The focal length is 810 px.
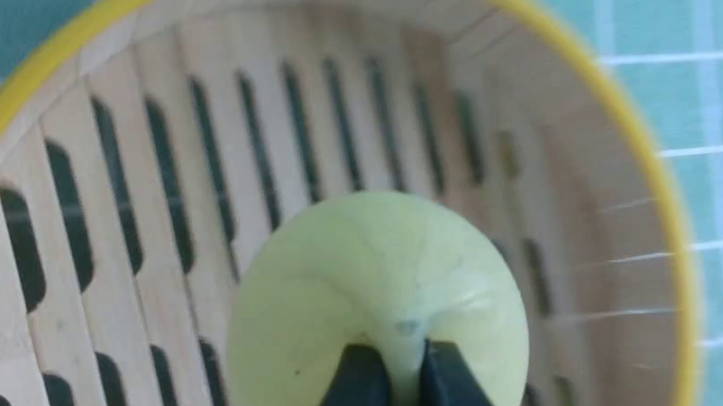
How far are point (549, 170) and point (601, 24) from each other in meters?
0.09

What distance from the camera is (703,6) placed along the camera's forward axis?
35.5 centimetres

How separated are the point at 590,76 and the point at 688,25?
4.83 inches

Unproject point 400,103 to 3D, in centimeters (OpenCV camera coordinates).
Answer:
(1.3, -3.3, 26.6)

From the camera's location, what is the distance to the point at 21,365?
22.2 cm

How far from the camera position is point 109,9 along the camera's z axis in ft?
0.68

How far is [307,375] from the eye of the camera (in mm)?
121

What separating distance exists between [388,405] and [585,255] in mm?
197

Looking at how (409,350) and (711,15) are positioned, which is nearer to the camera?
(409,350)

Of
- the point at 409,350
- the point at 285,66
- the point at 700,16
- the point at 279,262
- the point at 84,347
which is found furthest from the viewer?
the point at 700,16

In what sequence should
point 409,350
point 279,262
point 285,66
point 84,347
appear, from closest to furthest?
point 409,350, point 279,262, point 84,347, point 285,66

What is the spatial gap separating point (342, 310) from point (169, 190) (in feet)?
0.46

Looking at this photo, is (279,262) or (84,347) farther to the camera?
(84,347)

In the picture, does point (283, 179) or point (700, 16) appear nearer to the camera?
point (283, 179)

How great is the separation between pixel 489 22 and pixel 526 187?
0.194 ft

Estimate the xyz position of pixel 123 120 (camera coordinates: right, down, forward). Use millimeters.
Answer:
(-69, -24, 236)

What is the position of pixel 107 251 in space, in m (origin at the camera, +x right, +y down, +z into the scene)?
(-0.072, 0.014, 0.231)

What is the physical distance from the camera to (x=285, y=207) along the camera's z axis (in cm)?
25.1

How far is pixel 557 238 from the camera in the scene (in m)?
0.28

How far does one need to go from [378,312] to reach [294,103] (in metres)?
0.15

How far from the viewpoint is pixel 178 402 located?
0.24 meters

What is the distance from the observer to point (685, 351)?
0.857 ft

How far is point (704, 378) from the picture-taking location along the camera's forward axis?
33.5 cm
